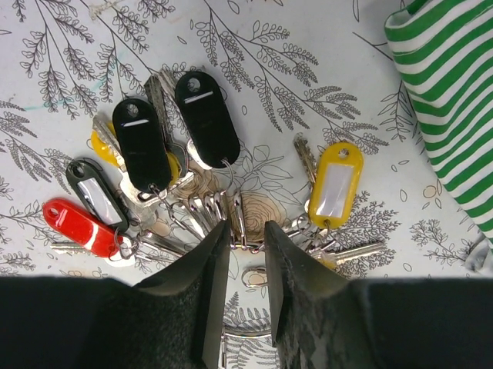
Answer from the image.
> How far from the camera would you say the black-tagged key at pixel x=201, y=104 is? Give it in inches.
6
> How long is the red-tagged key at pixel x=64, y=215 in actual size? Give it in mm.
49
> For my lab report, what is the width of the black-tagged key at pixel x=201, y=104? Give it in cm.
2
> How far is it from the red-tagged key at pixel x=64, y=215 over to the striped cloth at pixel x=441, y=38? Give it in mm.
199
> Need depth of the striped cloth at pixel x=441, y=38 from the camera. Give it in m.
0.10
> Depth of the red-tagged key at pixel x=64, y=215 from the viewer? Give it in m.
0.17
